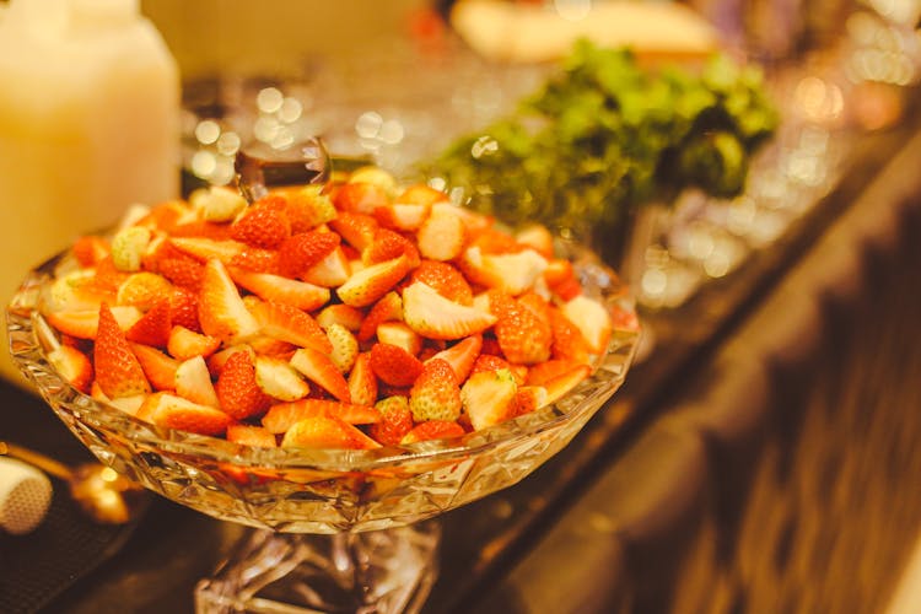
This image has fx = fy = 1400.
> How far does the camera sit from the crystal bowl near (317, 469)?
485 mm
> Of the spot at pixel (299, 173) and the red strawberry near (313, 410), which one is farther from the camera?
the spot at pixel (299, 173)
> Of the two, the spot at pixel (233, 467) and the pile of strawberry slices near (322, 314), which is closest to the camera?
the spot at pixel (233, 467)
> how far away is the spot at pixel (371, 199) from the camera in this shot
610 mm
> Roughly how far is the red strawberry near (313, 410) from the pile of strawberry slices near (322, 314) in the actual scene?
57 mm
